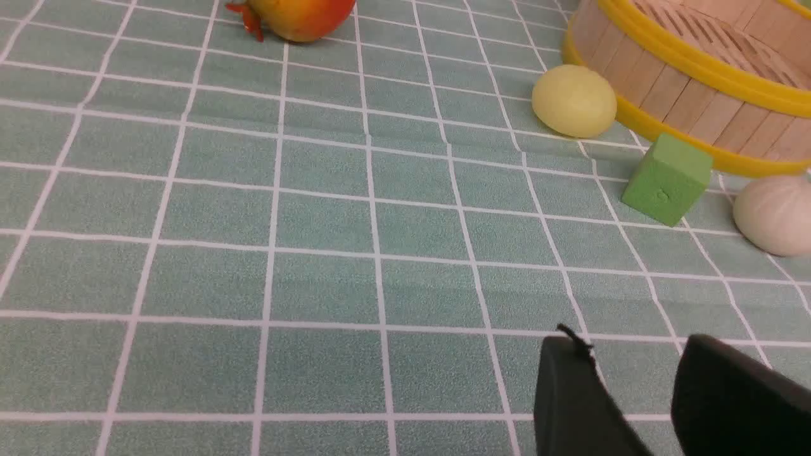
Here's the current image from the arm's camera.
Please work out how wide the green cube at (667, 178) is. I need it in centimeters. No need to be exact. Format: JSON
Answer: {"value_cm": 4}
Compute the depth of the green cube at (667, 178) in camera coordinates. I need it in centimeters. No need to be exact. Format: JSON
Answer: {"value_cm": 32}
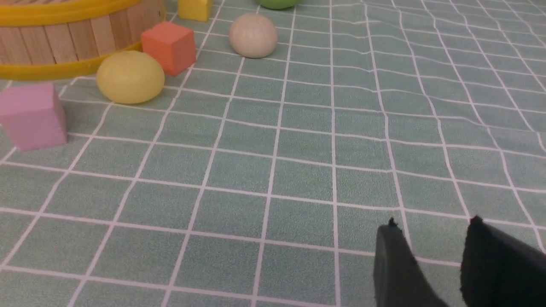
Please work out how wide the yellow bun at (130, 77) is. I need it in centimeters. No need to be exact. Format: JSON
Answer: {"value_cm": 6}
Compute the depth of the yellow bun at (130, 77) in camera coordinates. I need it in centimeters. No need to be exact. Format: JSON
Answer: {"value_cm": 32}
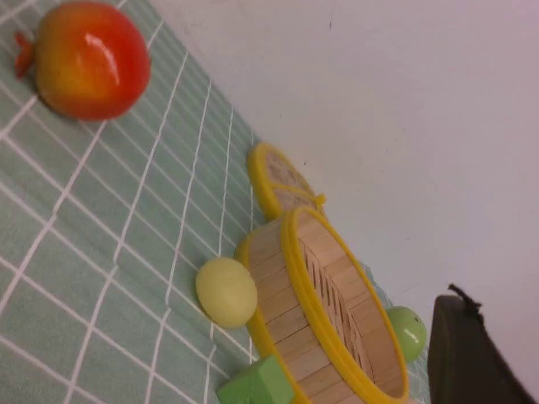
Compute the depth of the yellow bun at (227, 291) in camera coordinates. I need it in centimeters. No need to be exact. Format: JSON
Answer: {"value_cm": 38}
